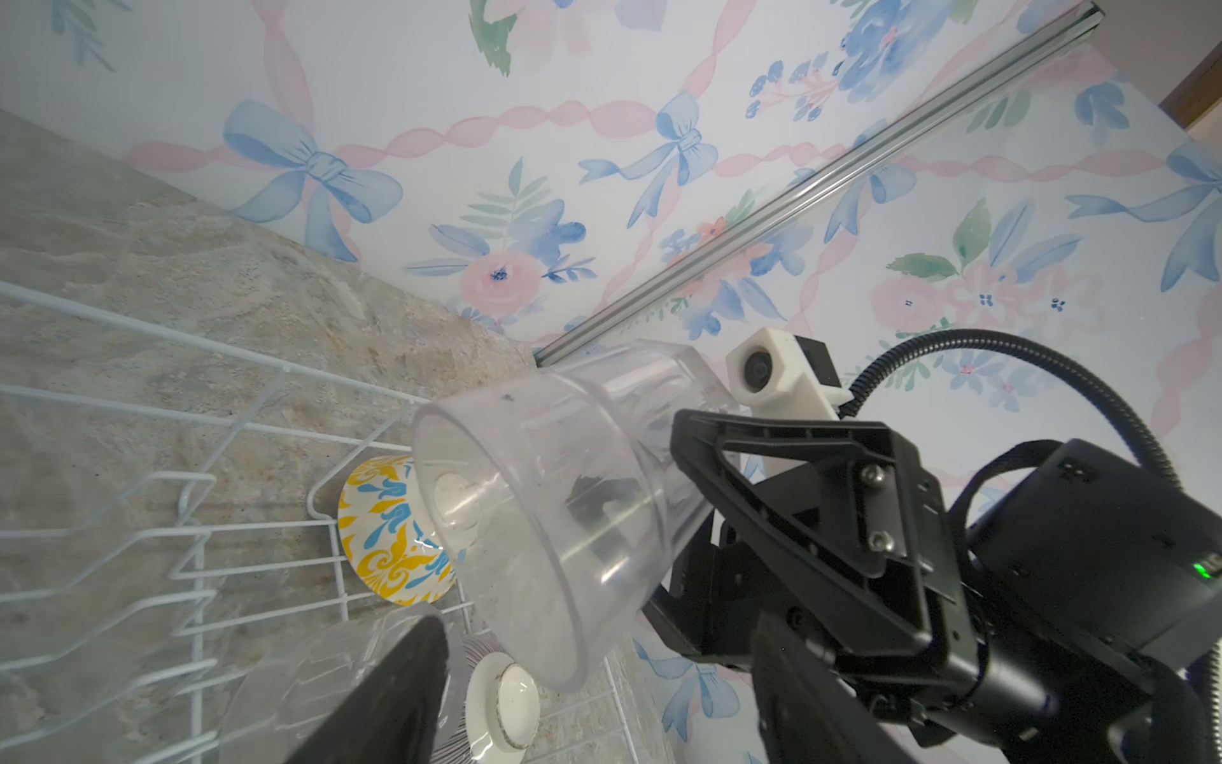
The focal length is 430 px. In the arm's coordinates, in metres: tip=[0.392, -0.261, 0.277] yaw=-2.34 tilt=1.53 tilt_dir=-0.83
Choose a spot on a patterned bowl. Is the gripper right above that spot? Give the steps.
Patterned bowl: at (392, 547)
Going straight down, the gripper lands: below the picture
Gap right in the picture ≈ 0.046 m
Gap up in the picture ≈ 0.156 m
Picture right, in the arm's axes = (cos(yaw), sin(yaw)) = (cos(-2.34), sin(-2.34)) = (-0.696, -0.718)
Picture up, in the arm's axes = (-sin(yaw), cos(yaw)) = (0.718, -0.696)
Move = gap right * picture right + gap up * picture up = 0.046 * (-0.696, -0.718) + 0.156 * (0.718, -0.696) = (0.080, -0.142) m
Target = tip + move = (0.392, -0.261) + (0.080, -0.142) = (0.472, -0.403) m
Distance to move = sqrt(0.080^2 + (-0.142)^2) = 0.163 m
Lined up (within 0.02 m)? 0.163 >= 0.02, so no
